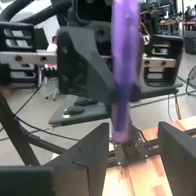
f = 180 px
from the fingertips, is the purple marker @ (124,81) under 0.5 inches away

Nope.

